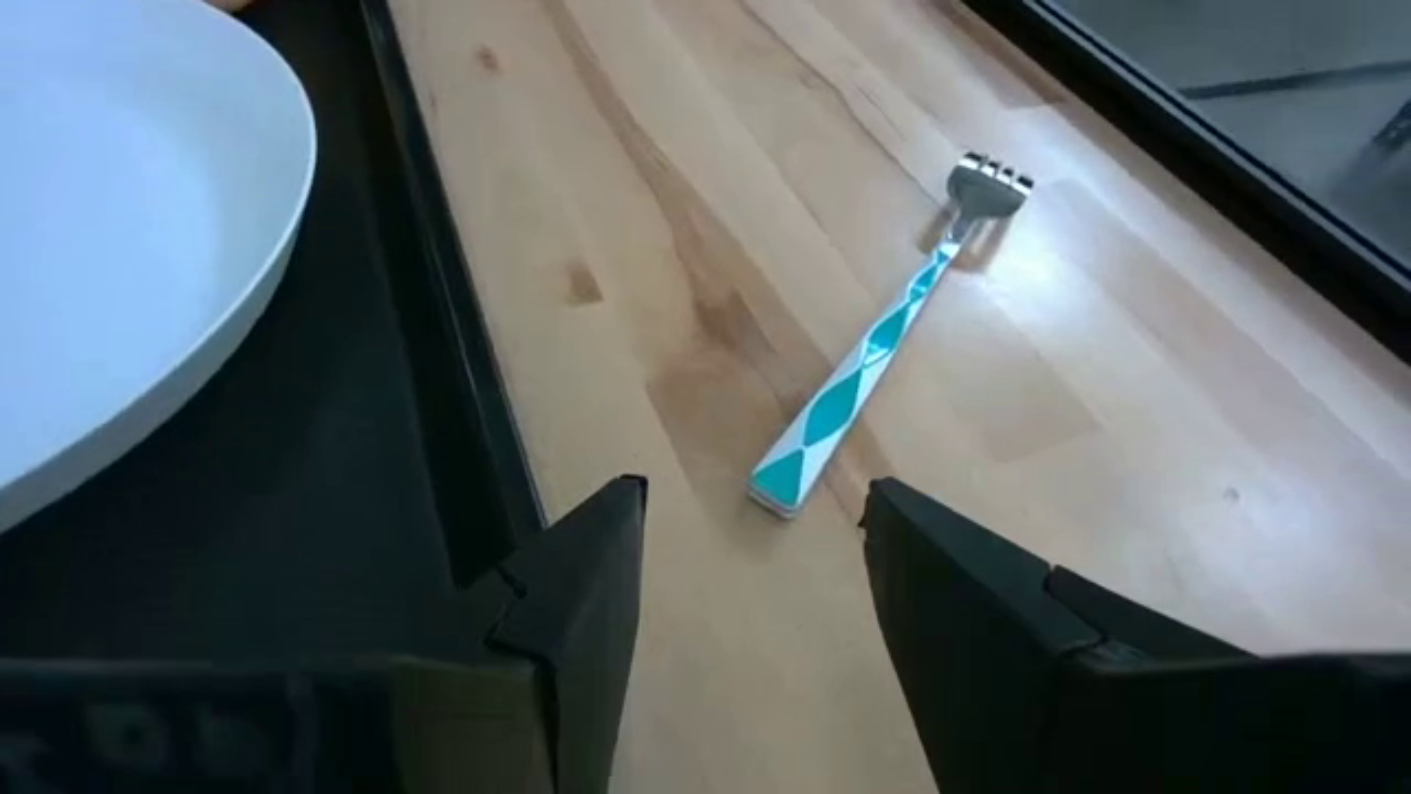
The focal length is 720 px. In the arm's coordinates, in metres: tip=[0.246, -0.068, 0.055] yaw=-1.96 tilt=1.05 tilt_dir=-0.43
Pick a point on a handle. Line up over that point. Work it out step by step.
Handle: at (790, 466)
Where the gripper would land: (724, 669)
Offset right in the image: about 0.017 m
Offset up in the image: about 0.049 m
Image right, in the arm's axes = (cos(yaw), sin(yaw)) = (cos(-1.96), sin(-1.96)) = (-0.379, -0.925)
Image up, in the arm's axes = (-sin(yaw), cos(yaw)) = (0.925, -0.379)
Move = offset right * image right + offset up * image up = 0.017 * (-0.379, -0.925) + 0.049 * (0.925, -0.379) = (0.039, -0.034) m
Goal = tip + move = (0.246, -0.068) + (0.039, -0.034) = (0.285, -0.102) m
Distance to move = sqrt(0.039^2 + (-0.034)^2) = 0.052 m
Lined up already (within 0.02 m)? 0.052 >= 0.02, so no
